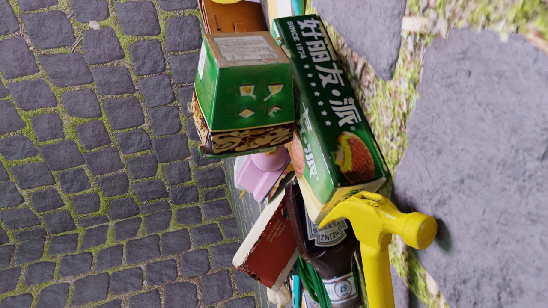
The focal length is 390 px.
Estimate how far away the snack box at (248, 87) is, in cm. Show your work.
Edges: (242, 32), (242, 154)
Actual size ≈ 14.0 cm
Size in pixels = 154 - 32 = 122 px
Depth = focal length × actual size / size in pixels = 390 × 14.0 / 122 = 44.8 cm
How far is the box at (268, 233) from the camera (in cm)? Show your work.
Edges: (294, 172), (236, 268)
Actual size ≈ 16.6 cm
Size in pixels = √((294 - 236)² + (268 - 172)²) = 112 px
Depth = focal length × actual size / size in pixels = 390 × 16.6 / 112 = 57.8 cm
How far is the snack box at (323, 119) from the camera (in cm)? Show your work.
Edges: (274, 18), (350, 197)
Actual size ≈ 23.8 cm
Size in pixels = √((350 - 274)² + (197 - 18)²) = 194 px
Depth = focal length × actual size / size in pixels = 390 × 23.8 / 194 = 47.8 cm
